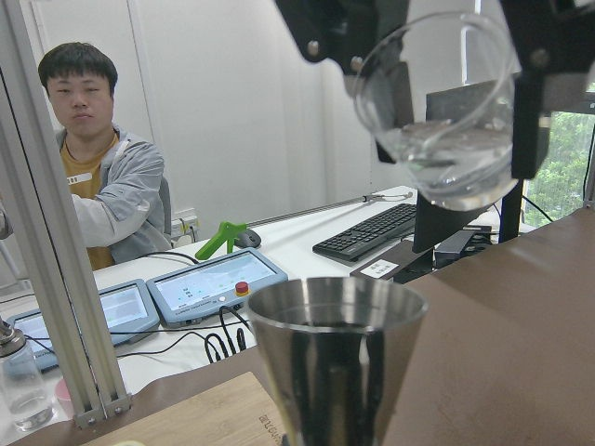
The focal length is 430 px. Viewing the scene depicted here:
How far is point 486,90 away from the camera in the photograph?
22.9cm

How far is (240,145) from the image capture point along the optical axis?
270.8 centimetres

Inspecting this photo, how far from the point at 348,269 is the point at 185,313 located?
425 millimetres

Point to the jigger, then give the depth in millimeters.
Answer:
(335, 362), 96 millimeters

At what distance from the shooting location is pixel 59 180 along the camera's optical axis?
459 mm

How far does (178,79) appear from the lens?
7.875ft

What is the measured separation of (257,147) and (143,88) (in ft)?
2.496

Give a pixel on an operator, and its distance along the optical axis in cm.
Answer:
(94,177), 125.6 cm

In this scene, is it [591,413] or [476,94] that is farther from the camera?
[591,413]

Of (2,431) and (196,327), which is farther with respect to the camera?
(196,327)

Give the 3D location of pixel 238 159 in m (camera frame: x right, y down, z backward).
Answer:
(-0.376, -0.418, -2.732)

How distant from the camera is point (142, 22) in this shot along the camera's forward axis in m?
2.217

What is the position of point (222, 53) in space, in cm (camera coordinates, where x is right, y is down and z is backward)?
(-43.3, -98.9, -248.3)

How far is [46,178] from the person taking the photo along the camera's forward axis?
0.452 meters

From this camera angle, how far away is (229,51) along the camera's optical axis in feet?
8.196

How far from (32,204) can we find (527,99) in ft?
1.510

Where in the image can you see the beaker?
(436,112)

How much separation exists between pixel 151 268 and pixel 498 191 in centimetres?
105.7

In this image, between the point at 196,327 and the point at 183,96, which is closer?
the point at 196,327

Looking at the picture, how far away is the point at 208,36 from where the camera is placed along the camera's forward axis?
241.5 cm
